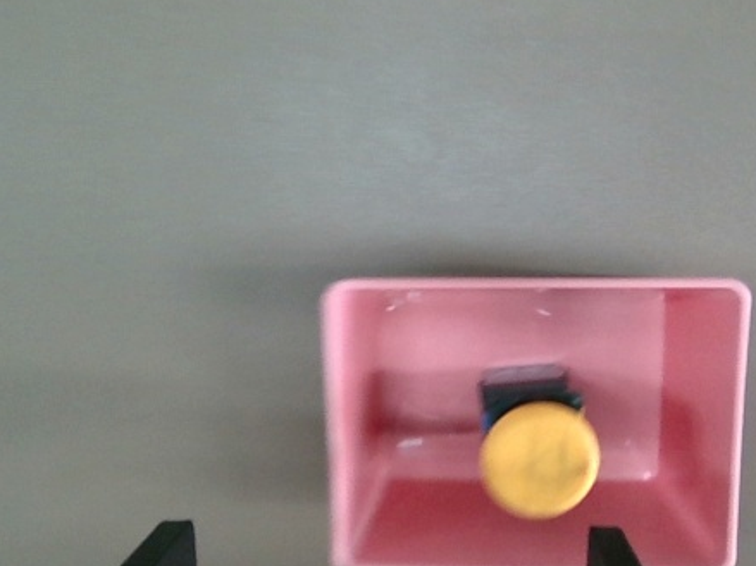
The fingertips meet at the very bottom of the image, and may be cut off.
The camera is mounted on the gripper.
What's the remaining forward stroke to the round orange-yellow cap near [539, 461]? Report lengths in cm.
about 6.0 cm
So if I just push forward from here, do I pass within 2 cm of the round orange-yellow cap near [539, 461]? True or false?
false
